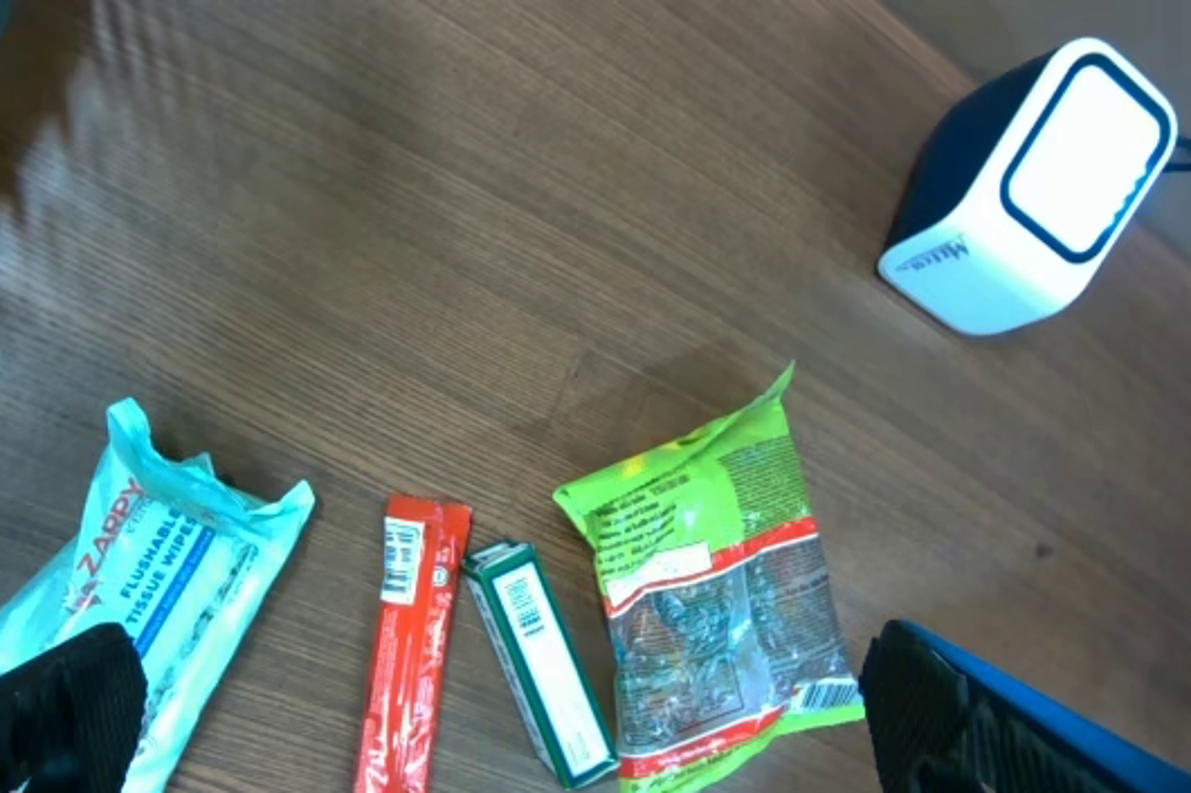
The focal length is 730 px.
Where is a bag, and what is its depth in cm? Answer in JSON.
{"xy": [169, 564], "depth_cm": 24.1}
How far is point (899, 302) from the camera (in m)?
0.41
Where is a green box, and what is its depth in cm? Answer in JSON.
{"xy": [513, 596], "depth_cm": 27.8}
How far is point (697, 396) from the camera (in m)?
0.35
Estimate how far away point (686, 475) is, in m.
0.30
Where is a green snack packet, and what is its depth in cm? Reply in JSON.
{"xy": [693, 517], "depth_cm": 30.3}
